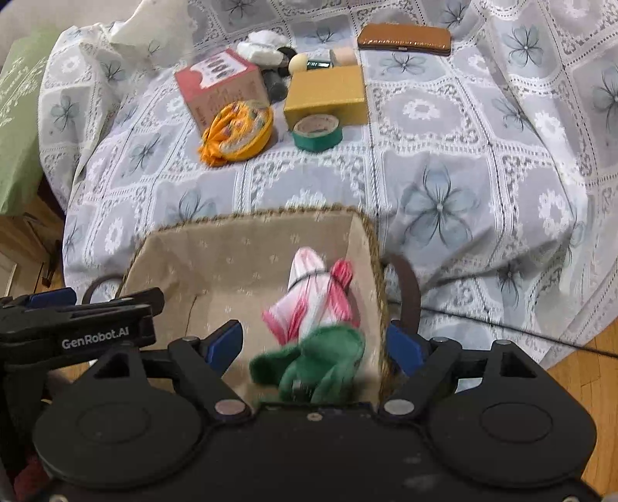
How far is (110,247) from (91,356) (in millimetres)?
266

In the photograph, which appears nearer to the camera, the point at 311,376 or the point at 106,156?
the point at 311,376

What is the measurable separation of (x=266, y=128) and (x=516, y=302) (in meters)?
0.333

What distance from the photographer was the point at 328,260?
0.887ft

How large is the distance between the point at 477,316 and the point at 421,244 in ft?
0.295

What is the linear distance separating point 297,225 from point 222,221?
73 mm

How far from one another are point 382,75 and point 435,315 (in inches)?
12.11

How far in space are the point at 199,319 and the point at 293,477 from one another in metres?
0.291

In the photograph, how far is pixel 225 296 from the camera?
0.313 meters

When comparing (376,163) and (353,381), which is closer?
(353,381)

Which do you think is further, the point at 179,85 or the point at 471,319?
the point at 179,85

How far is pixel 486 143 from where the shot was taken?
0.751 feet

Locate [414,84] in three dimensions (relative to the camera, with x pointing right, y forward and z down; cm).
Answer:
(12.7, 30.3, -21.5)

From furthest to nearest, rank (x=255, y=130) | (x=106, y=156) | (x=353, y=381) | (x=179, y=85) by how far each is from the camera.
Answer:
(x=106, y=156), (x=179, y=85), (x=255, y=130), (x=353, y=381)

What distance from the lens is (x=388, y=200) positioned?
0.785ft

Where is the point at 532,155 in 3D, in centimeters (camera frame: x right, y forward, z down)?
(21.8, 21.5, -10.1)

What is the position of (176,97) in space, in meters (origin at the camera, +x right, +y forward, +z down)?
(-0.245, 0.417, -0.281)

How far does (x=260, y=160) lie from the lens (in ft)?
0.898

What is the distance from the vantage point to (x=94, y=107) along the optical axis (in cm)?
36.9

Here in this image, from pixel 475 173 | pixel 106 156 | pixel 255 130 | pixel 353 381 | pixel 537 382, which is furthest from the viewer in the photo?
pixel 106 156

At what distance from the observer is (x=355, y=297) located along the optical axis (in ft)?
0.748

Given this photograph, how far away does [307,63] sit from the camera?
0.334m

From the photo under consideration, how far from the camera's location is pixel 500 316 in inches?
9.21
